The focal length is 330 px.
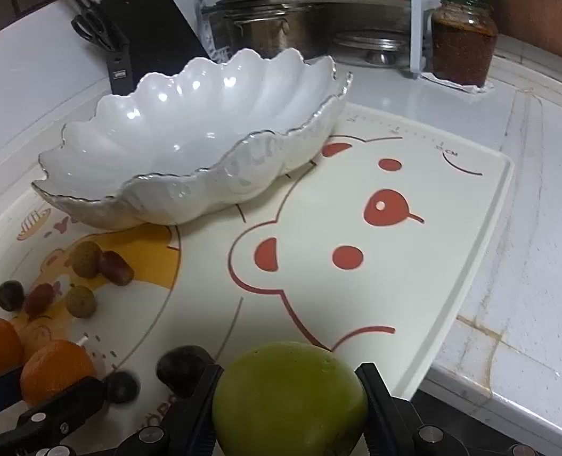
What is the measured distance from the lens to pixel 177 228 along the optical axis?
0.242 meters

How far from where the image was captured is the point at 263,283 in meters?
0.193

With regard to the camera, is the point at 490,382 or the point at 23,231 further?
the point at 23,231

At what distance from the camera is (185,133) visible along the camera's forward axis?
34.8cm

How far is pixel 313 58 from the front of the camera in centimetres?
55.4

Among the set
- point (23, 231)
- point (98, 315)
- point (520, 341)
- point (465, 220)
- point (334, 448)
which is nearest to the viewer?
point (334, 448)

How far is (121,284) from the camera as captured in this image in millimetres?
204

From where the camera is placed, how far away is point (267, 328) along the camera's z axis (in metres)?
0.170

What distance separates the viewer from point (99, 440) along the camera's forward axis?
0.129 meters

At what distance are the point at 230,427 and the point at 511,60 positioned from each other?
2.224ft

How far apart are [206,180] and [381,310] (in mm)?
120

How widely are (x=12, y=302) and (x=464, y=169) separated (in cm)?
40.0

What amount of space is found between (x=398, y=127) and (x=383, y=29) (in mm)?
372

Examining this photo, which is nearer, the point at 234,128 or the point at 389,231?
the point at 389,231

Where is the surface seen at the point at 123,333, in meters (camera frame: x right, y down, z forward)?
(-0.098, 0.061, 0.179)

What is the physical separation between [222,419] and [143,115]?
1.201 ft

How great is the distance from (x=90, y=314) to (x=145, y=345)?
0.052m

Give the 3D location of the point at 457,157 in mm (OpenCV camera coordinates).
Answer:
(163, -73, 272)

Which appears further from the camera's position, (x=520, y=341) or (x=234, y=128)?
(x=234, y=128)

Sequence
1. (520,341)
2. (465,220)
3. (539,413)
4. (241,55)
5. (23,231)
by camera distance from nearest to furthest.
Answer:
(539,413)
(520,341)
(465,220)
(23,231)
(241,55)

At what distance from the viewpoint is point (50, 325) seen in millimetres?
190

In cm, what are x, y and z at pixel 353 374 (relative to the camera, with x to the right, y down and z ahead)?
(2.2, 4.3, 8.9)

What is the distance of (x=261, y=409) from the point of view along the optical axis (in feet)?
0.243
